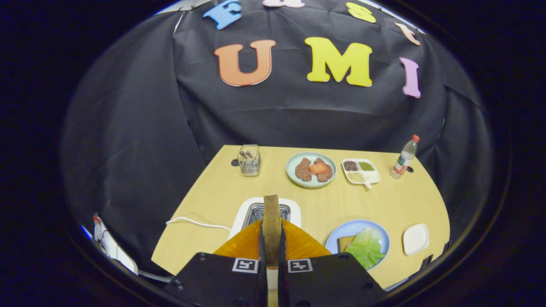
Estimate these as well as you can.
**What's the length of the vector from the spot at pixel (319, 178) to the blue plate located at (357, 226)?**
Approximately 25.2 centimetres.

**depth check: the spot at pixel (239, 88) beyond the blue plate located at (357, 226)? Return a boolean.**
true

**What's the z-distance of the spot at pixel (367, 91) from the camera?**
About 59.2 centimetres from the camera.

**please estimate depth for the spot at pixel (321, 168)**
It's roughly 54.7 centimetres from the lens.

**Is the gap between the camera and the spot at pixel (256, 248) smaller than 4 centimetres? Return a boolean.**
false

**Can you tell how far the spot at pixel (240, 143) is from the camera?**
Maybe 86.6 centimetres.

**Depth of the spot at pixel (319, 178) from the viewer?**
The camera is 51.5 centimetres from the spot at pixel (319, 178).

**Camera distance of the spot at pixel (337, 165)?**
Approximately 59.4 centimetres.

